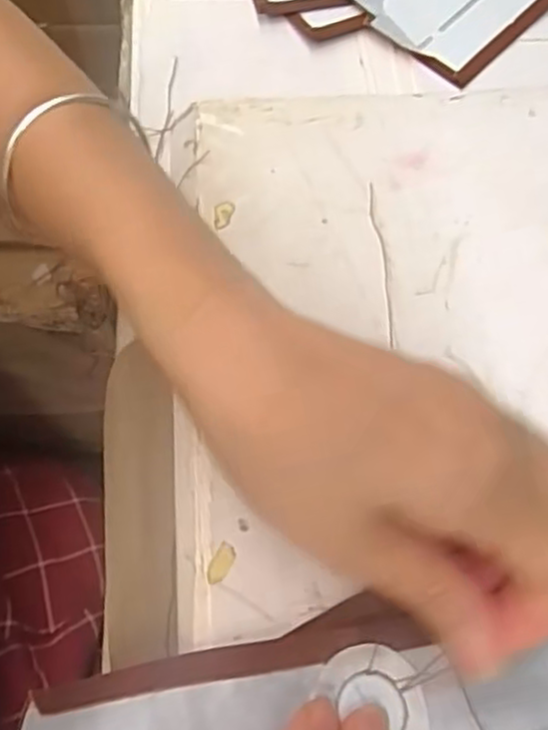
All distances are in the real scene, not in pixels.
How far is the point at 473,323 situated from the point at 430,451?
0.118 m

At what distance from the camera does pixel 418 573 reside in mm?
204

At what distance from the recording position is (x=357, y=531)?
19.5 centimetres

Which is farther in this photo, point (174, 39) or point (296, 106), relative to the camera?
point (174, 39)

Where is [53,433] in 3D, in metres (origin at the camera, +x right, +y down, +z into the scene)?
(-0.158, 0.048, 0.501)

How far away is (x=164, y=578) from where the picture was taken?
27.6cm

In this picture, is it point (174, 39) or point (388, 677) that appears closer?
point (388, 677)

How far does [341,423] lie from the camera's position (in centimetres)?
19.0

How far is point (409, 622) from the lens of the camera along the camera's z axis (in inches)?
9.36

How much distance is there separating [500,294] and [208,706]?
0.194m

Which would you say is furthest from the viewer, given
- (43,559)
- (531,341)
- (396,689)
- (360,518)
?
(43,559)

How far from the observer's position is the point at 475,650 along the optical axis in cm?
20.9

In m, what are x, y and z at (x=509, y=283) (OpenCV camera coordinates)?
(0.102, -0.036, 0.301)

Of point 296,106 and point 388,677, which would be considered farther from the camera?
point 296,106

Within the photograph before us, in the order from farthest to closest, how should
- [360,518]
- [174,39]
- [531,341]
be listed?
[174,39]
[531,341]
[360,518]

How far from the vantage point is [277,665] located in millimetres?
234

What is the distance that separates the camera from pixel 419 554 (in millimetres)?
200

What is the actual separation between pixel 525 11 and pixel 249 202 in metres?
0.225

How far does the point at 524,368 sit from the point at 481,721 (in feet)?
0.423

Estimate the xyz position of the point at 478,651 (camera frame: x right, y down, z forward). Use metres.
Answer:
(0.058, 0.081, 0.209)

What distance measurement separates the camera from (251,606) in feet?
0.809

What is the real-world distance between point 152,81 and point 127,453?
8.02 inches

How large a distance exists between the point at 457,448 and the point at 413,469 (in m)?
0.014
